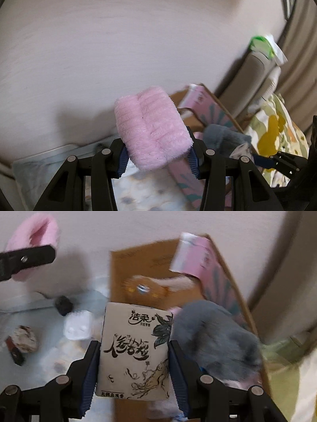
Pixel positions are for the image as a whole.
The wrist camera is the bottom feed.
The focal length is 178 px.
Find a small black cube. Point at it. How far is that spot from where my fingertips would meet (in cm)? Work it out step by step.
Where the fingertips would meet: at (133, 347), depth ≈ 12.9 cm
Small black cube: at (63, 304), depth ≈ 34.6 cm
Ahead = object depth - fingertip depth = 34.6 - 12.9 = 21.7 cm
Right of the fingertips ≈ -14.1 cm
Down from the fingertips ≈ -2.5 cm
Total distance = sqrt(ahead^2 + right^2 + down^2) = sqrt(21.7^2 + (-14.1)^2 + (-2.5)^2) = 26.0 cm
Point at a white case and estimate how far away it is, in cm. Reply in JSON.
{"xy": [78, 326], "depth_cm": 34.1}
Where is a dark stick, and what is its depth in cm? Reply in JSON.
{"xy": [16, 355], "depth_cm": 30.7}
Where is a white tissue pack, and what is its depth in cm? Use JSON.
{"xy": [135, 352], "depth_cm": 10.6}
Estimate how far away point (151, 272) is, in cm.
30.2
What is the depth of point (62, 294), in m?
0.366
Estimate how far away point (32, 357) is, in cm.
32.5
